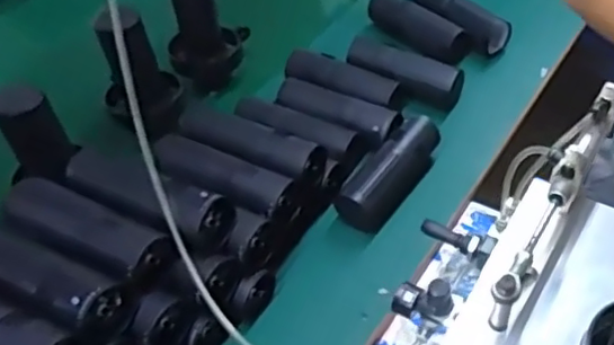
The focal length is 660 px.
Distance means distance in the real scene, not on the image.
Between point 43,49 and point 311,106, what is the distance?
50.2 centimetres

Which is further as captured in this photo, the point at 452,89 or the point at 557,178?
the point at 452,89

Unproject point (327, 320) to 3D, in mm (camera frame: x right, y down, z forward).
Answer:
(24, 159, 703)

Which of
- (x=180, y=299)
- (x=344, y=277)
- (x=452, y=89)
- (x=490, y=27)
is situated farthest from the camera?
(x=490, y=27)

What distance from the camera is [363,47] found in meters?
0.961

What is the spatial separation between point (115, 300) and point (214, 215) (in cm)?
12.0

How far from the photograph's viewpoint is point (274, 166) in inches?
31.67

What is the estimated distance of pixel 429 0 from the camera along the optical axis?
103.2 cm

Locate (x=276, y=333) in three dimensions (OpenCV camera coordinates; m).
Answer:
(-0.029, 0.170, 0.701)

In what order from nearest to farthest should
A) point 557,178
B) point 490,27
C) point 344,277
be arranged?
1. point 557,178
2. point 344,277
3. point 490,27

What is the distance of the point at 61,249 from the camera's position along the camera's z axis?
2.060ft

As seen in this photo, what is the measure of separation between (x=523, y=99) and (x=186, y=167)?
0.478 m

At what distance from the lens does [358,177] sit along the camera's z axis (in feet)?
2.613

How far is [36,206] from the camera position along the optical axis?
0.658m

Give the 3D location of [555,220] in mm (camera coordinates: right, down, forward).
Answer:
(235, 44, 590)

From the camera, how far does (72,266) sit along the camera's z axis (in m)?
0.615

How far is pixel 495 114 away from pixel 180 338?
526 mm

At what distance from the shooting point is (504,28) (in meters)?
0.999

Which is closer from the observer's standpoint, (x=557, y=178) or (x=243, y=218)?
(x=557, y=178)

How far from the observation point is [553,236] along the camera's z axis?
1.915 feet

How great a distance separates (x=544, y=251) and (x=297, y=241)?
0.309m

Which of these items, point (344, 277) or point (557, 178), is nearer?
point (557, 178)

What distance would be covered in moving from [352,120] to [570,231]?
1.170ft
